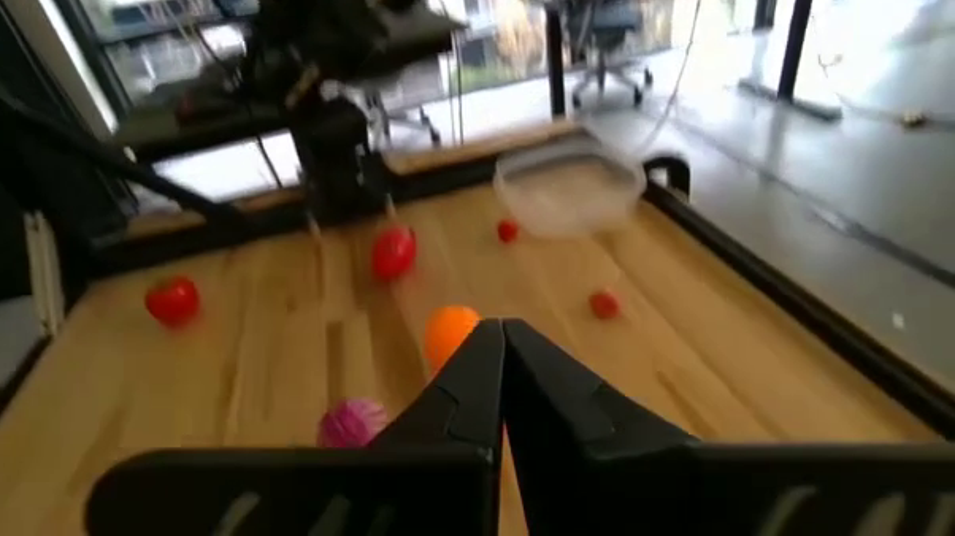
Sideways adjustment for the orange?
Left: 17 mm

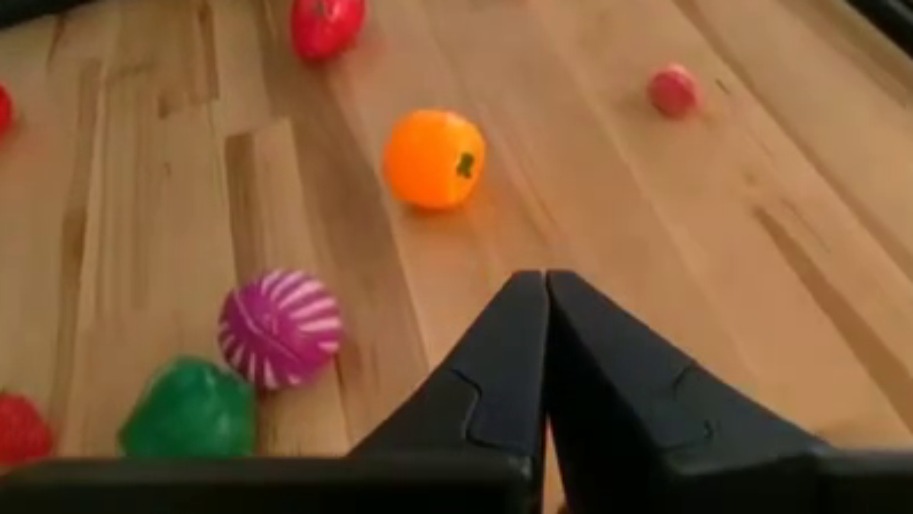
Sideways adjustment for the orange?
Left: 35 mm

